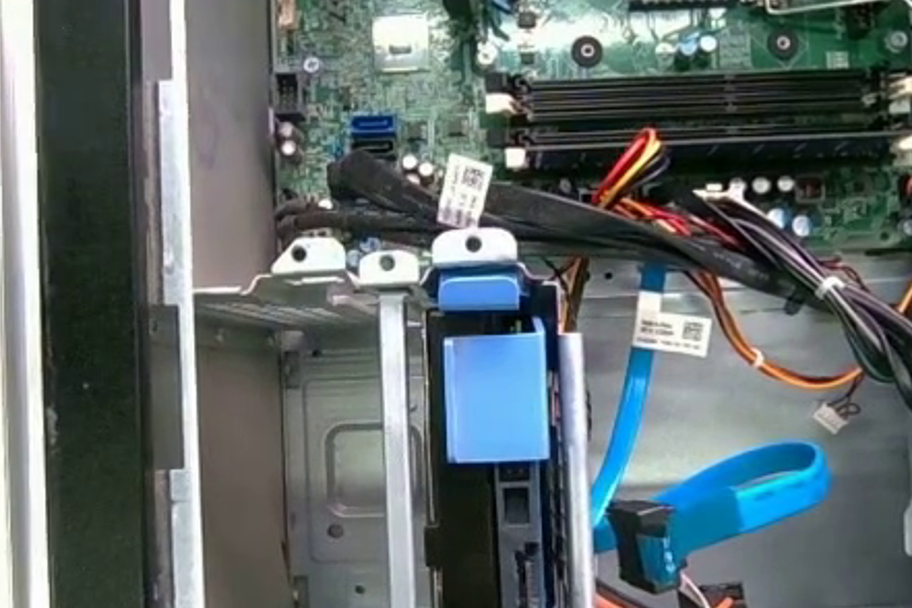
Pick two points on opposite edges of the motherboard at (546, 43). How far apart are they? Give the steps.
Actual span ≈ 24.2 cm
Opposite edges: (274, 43), (910, 43)
Span in pixels = 910 - 274 = 636 px
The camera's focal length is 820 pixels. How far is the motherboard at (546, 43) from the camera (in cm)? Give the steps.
Distance from the camera = focal length * actual span / span in pixels = 820 * 24.2 / 636 = 31.2 cm
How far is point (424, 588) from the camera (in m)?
0.174
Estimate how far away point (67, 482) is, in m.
0.152
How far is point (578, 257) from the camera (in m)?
0.258
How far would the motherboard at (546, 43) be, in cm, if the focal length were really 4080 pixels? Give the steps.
Distance from the camera = focal length * actual span / span in pixels = 4080 * 24.2 / 636 = 155.2 cm
